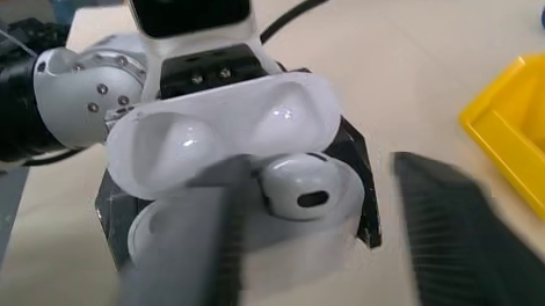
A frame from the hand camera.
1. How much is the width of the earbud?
20 millimetres
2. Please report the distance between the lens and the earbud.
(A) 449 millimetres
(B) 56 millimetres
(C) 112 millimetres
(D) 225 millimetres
C
